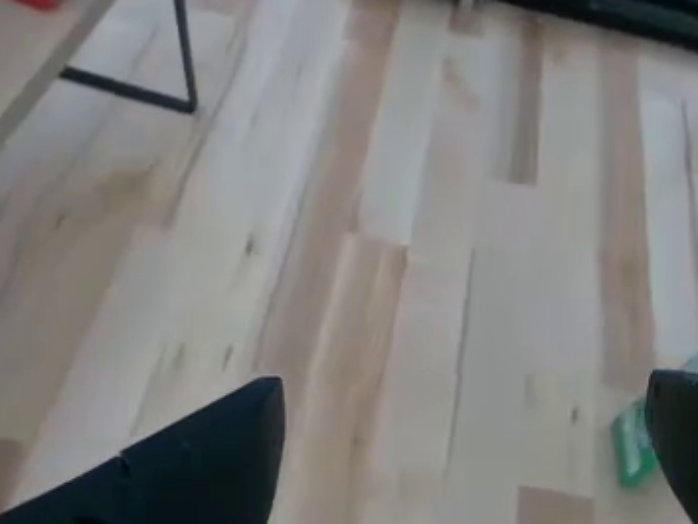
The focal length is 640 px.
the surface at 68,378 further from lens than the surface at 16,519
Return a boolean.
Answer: true
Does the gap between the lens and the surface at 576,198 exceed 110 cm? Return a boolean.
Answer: false
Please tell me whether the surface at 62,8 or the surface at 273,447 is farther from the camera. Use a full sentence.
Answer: In terms of distance to the camera, between the surface at 62,8 and the surface at 273,447 the larger belongs to the surface at 62,8.
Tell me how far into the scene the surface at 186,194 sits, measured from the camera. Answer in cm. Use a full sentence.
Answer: The distance from the camera to the surface at 186,194 is 45.2 cm.
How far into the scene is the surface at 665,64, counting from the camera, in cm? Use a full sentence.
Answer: The surface at 665,64 lies at roughly 60.6 cm from the camera.
